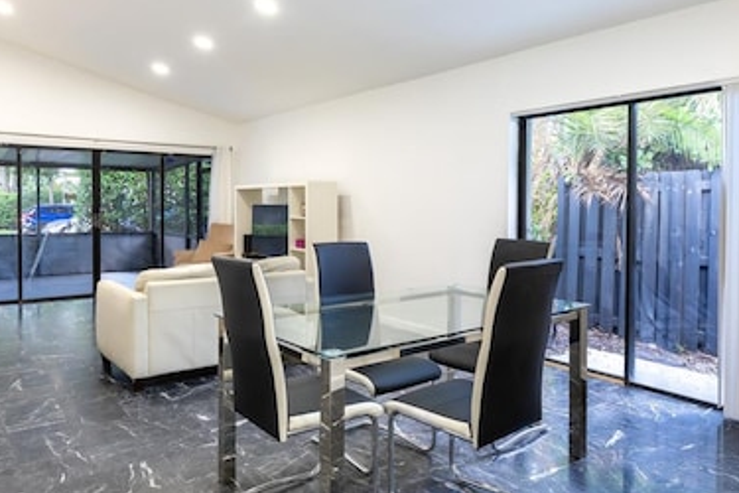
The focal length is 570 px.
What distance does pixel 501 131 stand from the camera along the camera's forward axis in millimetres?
4455

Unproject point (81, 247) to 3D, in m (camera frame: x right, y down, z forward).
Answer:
(-3.73, 0.01, 7.13)

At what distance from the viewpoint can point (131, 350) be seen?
357 centimetres

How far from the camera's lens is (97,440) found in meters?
2.89

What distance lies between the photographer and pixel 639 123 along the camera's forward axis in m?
3.86

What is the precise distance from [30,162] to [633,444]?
6818mm

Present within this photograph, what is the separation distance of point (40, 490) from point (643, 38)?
13.4 ft

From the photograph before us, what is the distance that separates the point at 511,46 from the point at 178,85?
164 inches

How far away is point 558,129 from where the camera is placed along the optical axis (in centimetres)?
434

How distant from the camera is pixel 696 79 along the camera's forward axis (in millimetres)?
3401

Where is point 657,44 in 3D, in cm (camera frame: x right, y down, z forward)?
(177, -125, 356)

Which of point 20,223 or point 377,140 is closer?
point 377,140

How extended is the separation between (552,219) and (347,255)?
1.77m

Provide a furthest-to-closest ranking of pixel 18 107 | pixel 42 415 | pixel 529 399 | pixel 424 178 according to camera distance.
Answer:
pixel 18 107
pixel 424 178
pixel 42 415
pixel 529 399

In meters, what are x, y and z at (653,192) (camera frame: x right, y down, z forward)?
(1.87, -0.37, 3.87)

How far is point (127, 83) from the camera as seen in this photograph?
22.7ft

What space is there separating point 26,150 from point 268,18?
4.01 m

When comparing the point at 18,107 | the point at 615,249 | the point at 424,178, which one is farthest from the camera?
the point at 18,107

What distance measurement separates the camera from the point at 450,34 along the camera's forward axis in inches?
163

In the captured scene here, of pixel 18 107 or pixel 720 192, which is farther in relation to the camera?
pixel 18 107

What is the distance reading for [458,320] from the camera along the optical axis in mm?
2614

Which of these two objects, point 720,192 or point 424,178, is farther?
point 424,178

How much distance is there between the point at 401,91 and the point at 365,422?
10.7 feet
